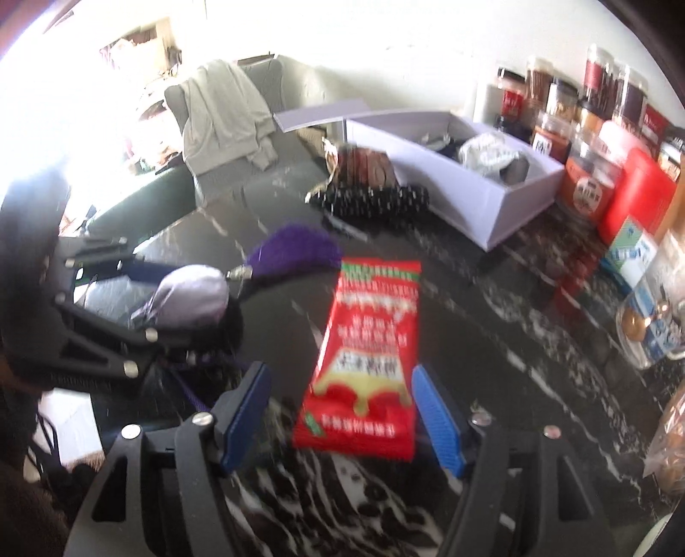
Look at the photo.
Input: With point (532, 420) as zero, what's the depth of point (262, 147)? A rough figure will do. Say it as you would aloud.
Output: twenty-six inches
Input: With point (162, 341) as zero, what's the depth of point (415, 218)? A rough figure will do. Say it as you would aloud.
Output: five inches
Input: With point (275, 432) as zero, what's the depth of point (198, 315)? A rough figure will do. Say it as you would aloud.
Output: one inch
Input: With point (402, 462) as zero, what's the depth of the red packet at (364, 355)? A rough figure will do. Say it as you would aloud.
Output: one inch
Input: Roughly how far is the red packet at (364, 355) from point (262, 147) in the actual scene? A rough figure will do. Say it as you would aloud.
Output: thirty-five inches
